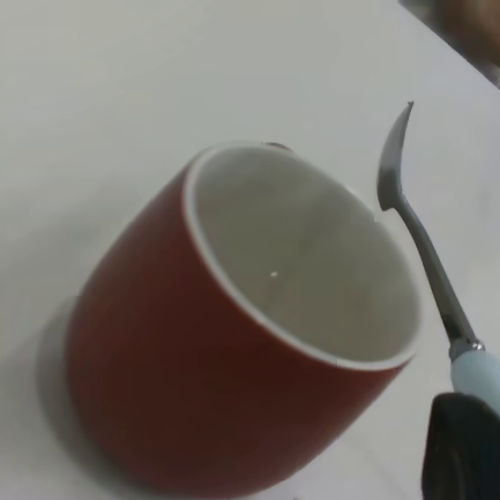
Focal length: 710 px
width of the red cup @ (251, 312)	109mm
